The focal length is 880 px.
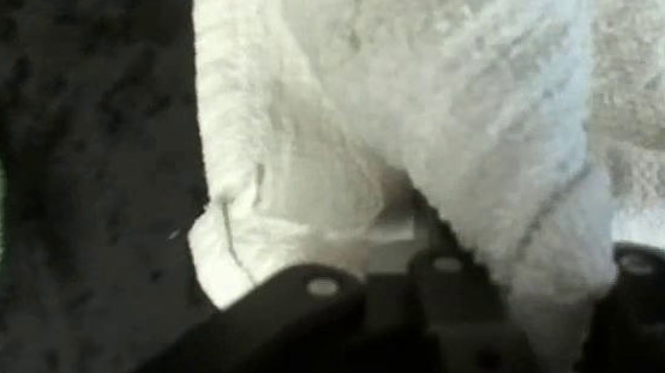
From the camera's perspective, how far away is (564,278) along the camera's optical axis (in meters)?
0.12

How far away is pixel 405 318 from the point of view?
0.12 meters

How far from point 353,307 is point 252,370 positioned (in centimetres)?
2.0

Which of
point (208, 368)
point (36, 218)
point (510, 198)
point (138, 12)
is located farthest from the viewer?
point (36, 218)

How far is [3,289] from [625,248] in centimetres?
22.9

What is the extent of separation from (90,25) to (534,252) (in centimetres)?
18.7

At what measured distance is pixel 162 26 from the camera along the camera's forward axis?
10.60 inches

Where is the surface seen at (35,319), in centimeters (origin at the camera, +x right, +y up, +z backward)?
(-10.0, -4.5, -30.3)

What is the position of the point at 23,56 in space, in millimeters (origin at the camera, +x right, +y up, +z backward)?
(-97, 41, -274)

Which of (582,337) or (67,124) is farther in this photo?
(67,124)

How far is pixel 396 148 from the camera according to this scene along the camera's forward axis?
137 mm

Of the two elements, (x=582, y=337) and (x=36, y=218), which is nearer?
(x=582, y=337)

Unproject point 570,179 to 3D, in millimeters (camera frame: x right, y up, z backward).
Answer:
(34, 1, -127)

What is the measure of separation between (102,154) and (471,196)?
18.2cm

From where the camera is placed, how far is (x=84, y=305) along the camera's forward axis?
0.986ft

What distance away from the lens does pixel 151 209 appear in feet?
0.95

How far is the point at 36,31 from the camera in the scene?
271 millimetres

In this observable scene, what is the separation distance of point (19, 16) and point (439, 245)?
184 mm

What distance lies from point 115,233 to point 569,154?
0.20 meters

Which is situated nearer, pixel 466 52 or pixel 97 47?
pixel 466 52

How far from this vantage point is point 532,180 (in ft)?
0.41

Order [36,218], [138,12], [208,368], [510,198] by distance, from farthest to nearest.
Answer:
[36,218], [138,12], [510,198], [208,368]

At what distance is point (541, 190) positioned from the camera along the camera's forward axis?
12.5 cm
